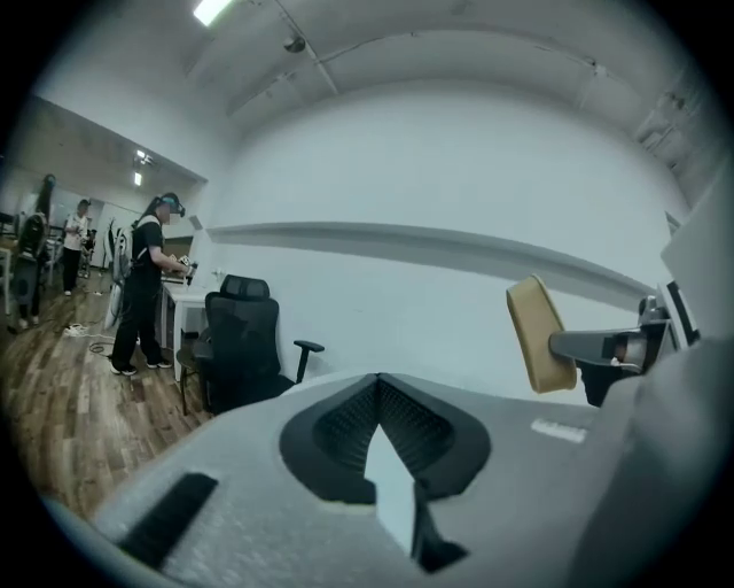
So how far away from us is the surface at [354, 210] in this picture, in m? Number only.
0.947
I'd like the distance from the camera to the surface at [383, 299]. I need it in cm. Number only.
101.2
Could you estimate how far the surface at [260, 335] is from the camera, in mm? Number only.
1076
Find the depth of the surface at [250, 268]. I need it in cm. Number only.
144.2
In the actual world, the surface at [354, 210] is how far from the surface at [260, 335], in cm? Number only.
103.8
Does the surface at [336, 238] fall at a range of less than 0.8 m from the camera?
no
